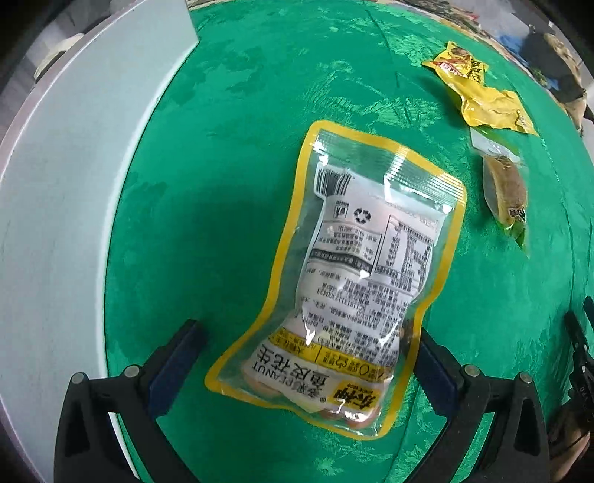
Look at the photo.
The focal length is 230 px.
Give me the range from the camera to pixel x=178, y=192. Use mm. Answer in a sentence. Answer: It's about 121mm away.
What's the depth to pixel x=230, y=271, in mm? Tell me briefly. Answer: Depth: 113mm.
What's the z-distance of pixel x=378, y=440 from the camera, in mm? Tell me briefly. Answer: 97mm from the camera.
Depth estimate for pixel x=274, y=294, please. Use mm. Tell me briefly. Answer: Roughly 106mm from the viewpoint.
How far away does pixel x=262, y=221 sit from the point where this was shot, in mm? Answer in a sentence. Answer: The depth is 117mm.
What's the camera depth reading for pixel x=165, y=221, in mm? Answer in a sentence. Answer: I'd say 118mm.
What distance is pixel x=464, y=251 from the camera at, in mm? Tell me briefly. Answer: Maybe 113mm.
